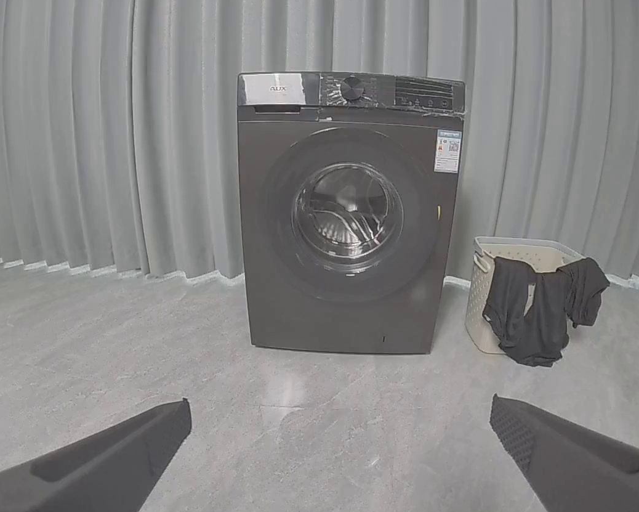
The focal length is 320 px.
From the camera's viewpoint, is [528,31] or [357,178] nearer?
[357,178]

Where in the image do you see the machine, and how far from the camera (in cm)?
[349,212], 85.9 cm

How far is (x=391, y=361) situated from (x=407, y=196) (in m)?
0.53

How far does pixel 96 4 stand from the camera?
1036mm

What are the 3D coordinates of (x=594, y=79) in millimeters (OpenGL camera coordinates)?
(1319, 843, -1090)

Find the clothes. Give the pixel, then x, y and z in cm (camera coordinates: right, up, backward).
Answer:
[542,310], at (69.1, -17.6, -86.4)

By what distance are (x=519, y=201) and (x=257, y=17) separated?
140.3 cm

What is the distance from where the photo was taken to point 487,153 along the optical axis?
1.27 m

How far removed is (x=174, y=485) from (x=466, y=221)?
4.816 feet

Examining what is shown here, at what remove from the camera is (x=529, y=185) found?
4.151ft

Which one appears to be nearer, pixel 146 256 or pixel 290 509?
pixel 290 509

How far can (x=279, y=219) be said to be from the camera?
84.3 centimetres

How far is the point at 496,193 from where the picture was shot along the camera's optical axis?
1.29 metres

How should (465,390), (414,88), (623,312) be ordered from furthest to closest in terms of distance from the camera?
(623,312) → (465,390) → (414,88)

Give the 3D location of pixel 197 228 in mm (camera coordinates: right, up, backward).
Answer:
(-577, 127, -1460)

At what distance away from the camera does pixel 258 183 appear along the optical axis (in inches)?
32.94

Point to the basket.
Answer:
(489,253)

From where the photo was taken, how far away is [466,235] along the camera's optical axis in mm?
1433

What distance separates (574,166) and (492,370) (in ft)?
3.64

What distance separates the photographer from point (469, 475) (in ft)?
1.96
